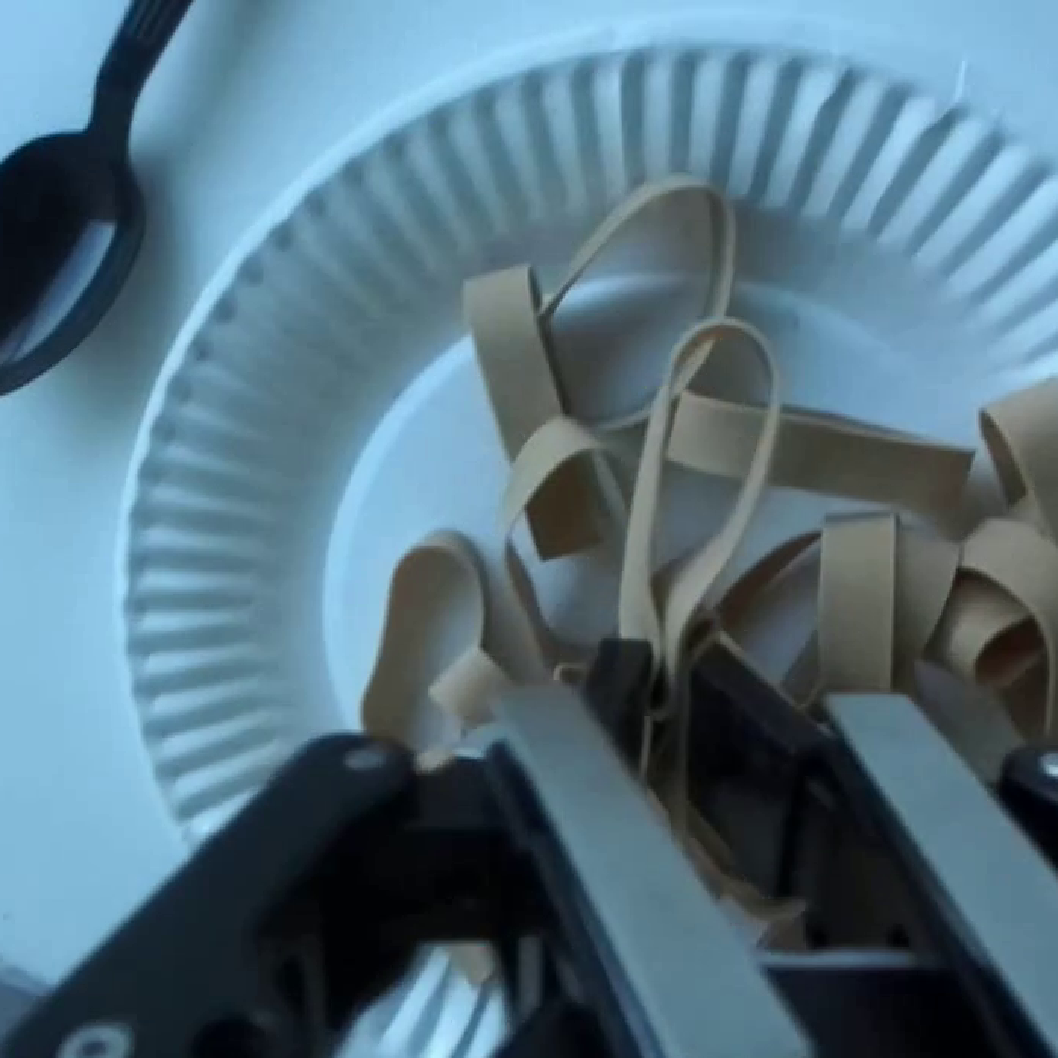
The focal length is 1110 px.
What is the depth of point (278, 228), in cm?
21.0
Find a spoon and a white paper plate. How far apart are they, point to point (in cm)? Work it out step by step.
Spoon: at (44, 245), depth: about 22.5 cm
White paper plate: at (975, 263), depth: about 20.2 cm
Offset across the image: about 17.7 cm
Depth offset = 22.5 - 20.2 = 2.3 cm
Straight-line distance = sqrt(offset across the image^2 + depth offset^2) = sqrt(17.7^2 + 2.3^2) = 17.8 cm
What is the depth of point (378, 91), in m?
0.221
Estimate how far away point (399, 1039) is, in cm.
24.0
